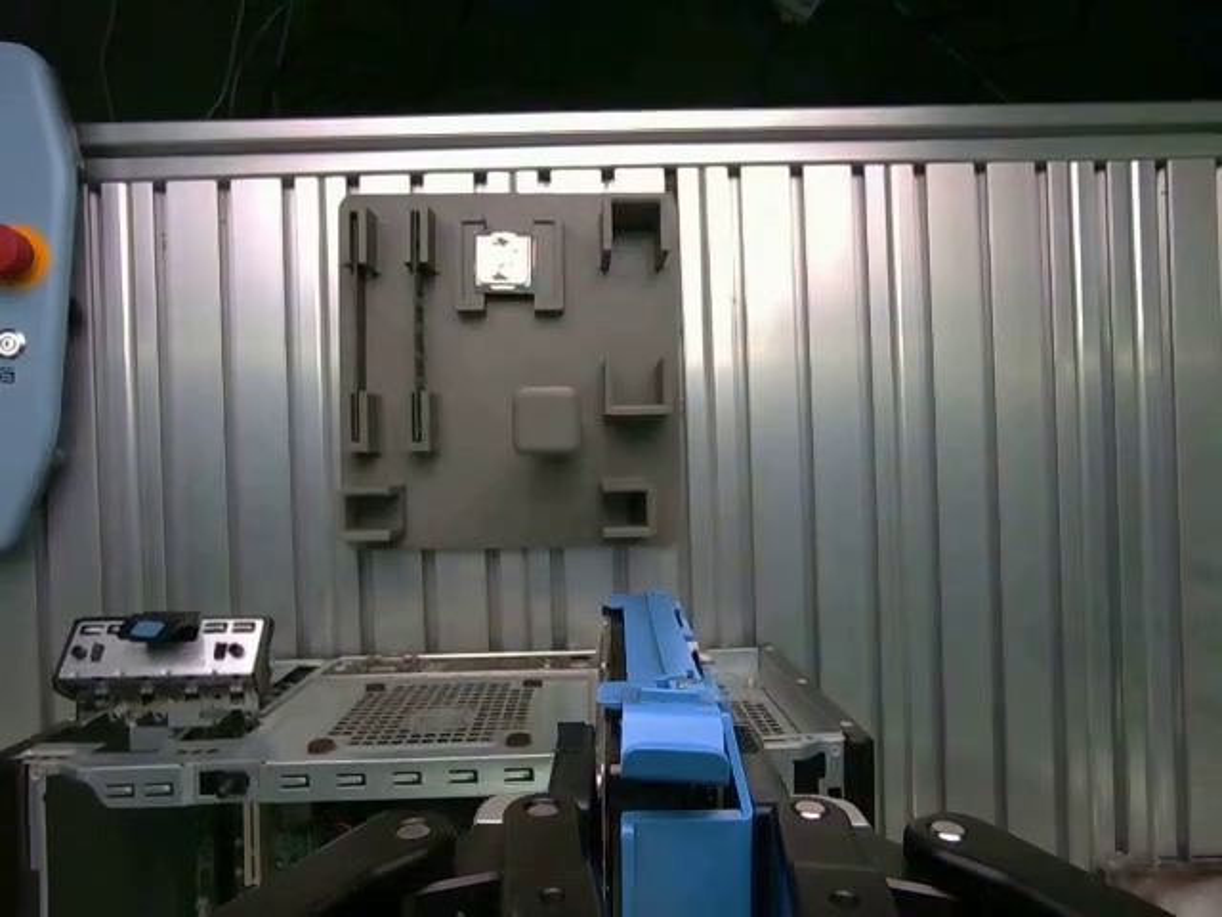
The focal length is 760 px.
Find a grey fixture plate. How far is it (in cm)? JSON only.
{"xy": [514, 362], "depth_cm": 45.9}
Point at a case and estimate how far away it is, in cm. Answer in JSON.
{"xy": [478, 719], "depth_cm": 34.0}
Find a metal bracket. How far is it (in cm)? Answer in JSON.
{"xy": [161, 650], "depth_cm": 33.4}
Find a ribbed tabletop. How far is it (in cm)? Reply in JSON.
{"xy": [955, 478], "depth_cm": 47.5}
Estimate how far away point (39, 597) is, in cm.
45.8
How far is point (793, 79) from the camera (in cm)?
131.2
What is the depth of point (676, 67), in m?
1.302
